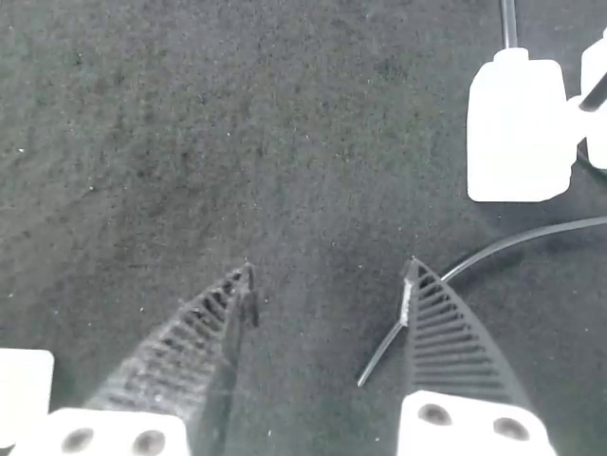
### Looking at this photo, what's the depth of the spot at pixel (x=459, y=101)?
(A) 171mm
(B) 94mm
A

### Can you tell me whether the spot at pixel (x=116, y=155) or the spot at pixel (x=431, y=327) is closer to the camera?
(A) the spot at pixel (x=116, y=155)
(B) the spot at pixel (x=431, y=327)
B

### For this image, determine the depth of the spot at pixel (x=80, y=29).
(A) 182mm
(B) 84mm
A

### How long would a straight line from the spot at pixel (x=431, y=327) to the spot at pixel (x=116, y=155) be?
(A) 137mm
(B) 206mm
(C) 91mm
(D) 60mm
A

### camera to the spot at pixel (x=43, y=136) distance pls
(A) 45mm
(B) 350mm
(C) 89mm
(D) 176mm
D

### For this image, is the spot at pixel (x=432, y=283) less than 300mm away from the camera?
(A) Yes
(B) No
A

